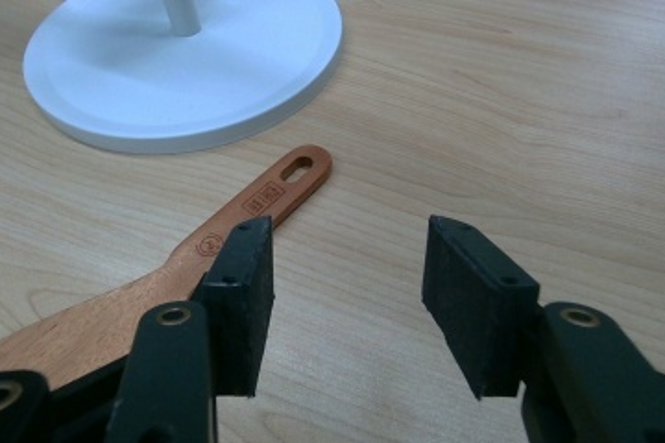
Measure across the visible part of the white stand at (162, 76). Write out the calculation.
Actual size: about 18.7 cm
Opposite edges: (24, 76), (329, 76)
Size in pixels = 329 - 24 = 305 px
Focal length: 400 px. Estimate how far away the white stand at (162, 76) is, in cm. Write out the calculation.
Distance from the camera = focal length * actual size / size in pixels = 400 * 18.7 / 305 = 24.5 cm
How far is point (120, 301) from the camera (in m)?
0.164
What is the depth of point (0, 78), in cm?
26.1
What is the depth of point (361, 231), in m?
0.188
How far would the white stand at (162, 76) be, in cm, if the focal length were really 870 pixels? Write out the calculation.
Distance from the camera = focal length * actual size / size in pixels = 870 * 18.7 / 305 = 53.3 cm
